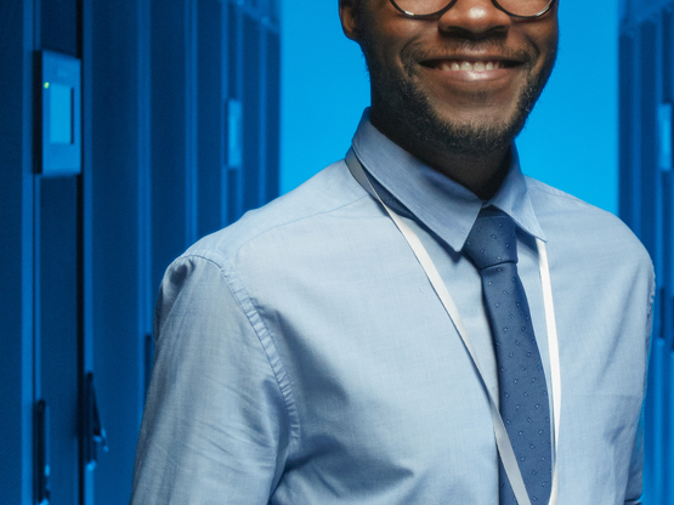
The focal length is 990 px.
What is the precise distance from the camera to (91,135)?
9.37 feet

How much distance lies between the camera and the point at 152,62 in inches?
138

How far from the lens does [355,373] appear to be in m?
1.02

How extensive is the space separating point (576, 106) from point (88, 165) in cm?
444

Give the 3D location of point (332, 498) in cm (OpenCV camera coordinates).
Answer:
(0, 25, 104)

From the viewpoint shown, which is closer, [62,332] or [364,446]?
[364,446]

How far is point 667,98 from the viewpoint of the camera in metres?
4.56

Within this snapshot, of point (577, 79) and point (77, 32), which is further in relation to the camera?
point (577, 79)

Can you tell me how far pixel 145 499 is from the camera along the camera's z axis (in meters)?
1.02

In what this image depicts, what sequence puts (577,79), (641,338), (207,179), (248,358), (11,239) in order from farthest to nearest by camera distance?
(577,79) > (207,179) > (11,239) > (641,338) > (248,358)

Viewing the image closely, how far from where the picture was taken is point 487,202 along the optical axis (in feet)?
3.78

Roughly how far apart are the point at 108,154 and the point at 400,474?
2.21 m

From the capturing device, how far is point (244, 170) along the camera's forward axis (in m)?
5.49

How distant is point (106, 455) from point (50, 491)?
0.44m

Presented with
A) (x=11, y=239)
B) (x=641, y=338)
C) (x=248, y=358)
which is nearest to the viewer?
(x=248, y=358)

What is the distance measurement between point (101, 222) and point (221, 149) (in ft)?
6.12

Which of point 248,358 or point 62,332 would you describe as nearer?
point 248,358

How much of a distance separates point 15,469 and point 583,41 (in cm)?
511

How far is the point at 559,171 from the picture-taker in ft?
21.7

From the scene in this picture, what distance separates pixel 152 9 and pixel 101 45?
2.00 feet

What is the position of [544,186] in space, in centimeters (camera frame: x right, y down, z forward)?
(29, -9, 134)

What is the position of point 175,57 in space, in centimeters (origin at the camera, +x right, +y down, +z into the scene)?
(-61, -75, 384)

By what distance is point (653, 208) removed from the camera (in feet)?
16.2
